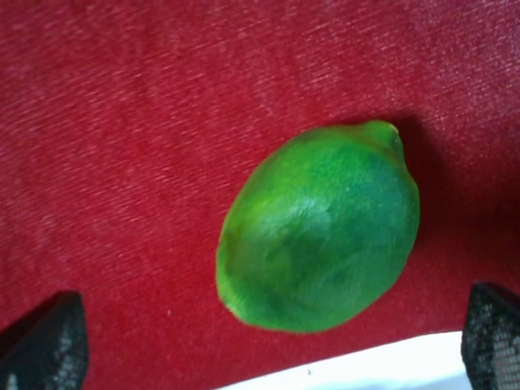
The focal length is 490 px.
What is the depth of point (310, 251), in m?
0.153
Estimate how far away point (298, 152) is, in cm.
16.1
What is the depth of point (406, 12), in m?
0.187
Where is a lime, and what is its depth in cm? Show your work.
Location: (319, 227)
Endpoints: (218, 244), (420, 215)
Span in pixels = sqrt((420 - 218)^2 + (244 - 215)^2) = 204 px
Actual span ≈ 6.9 cm
Distance from the camera = focal length * actual span / span in pixels = 490 * 6.9 / 204 = 16.6 cm
